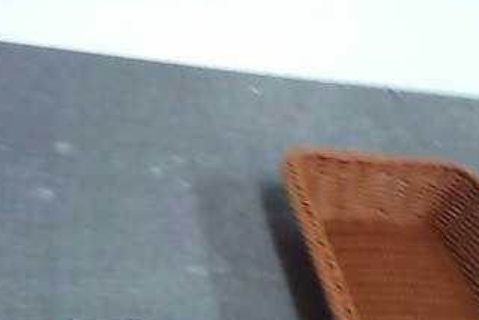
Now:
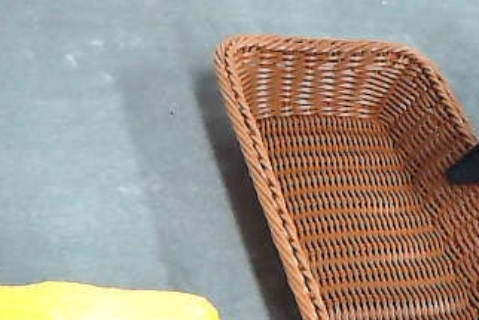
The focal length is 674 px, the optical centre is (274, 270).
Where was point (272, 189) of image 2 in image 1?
[330, 261]
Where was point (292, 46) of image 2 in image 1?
[350, 157]
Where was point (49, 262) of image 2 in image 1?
out of view
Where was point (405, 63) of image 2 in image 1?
[456, 177]
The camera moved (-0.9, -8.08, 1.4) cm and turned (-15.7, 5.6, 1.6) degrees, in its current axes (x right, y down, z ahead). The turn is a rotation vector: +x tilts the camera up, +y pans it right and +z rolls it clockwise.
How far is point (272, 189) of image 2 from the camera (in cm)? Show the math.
Match in image 1: (330, 261)
Lens distortion: small
Without the rotation = (330, 261) rotated by (15.7, -5.6, -1.6) degrees = (262, 70)
Shift in y = 70 - 189 = -119 px
Pixels from centre = 70 - 270 = -200 px
Depth = (focal length · move down - pixels from centre · move ahead) / shift = (674 · (-8.08) - (-200) · 1.4) / (-119) = (-5445.92 - (-280)) / (-119) = -5165.92 / (-119) = 43.4 cm
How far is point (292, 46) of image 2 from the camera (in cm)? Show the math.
Match in image 1: (350, 157)
Lens distortion: small
Without the rotation = (350, 157) rotated by (15.7, -5.6, -1.6) degrees = (281, -47)
Shift in y = -47 - 46 = -93 px
Pixels from centre = -47 - 270 = -317 px
Depth = (focal length · move down - pixels from centre · move ahead) / shift = (674 · (-8.08) - (-317) · 1.4) / (-93) = (-5445.92 - (-443.8)) / (-93) = -5002.12 / (-93) = 53.8 cm
